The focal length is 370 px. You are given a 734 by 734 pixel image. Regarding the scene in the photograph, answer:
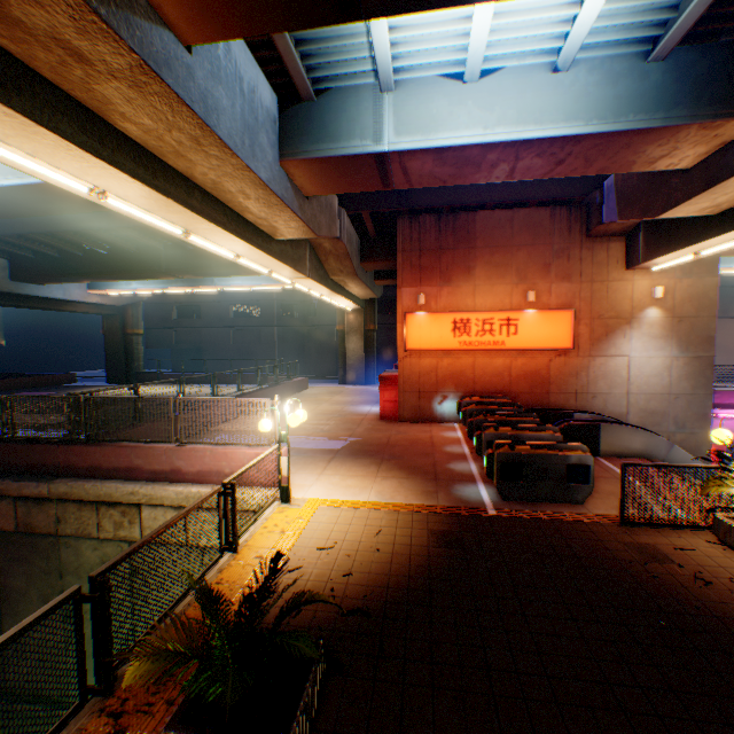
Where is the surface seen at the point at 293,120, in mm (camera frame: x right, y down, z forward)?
(-1687, -5609, 8367)

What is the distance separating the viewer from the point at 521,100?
7.63m

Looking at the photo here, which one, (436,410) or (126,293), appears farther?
(126,293)

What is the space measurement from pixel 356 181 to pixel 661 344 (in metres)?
13.4

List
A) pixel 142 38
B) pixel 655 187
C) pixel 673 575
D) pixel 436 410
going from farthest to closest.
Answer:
pixel 436 410
pixel 655 187
pixel 673 575
pixel 142 38

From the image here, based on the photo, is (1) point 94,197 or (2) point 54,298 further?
(2) point 54,298

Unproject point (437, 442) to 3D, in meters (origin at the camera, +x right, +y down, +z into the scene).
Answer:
(2.44, 2.60, 12.71)

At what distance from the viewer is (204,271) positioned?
2098 centimetres

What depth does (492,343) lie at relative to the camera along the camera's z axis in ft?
49.9

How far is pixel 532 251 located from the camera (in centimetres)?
1491

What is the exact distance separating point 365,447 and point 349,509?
4520 millimetres

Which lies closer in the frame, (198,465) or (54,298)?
(198,465)

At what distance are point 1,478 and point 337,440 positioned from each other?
358 inches

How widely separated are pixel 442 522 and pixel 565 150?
8397mm

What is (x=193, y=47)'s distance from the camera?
17.4 feet

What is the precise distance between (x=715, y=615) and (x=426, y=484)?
523cm

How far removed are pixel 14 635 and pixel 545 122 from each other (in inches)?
425

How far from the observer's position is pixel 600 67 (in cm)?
738

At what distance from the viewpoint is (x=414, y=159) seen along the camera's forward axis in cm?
848

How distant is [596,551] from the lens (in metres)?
6.02

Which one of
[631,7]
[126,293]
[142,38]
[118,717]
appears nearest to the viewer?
[118,717]

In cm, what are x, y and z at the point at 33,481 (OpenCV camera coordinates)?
(-843, 289, 928)

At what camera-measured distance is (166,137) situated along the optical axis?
595cm
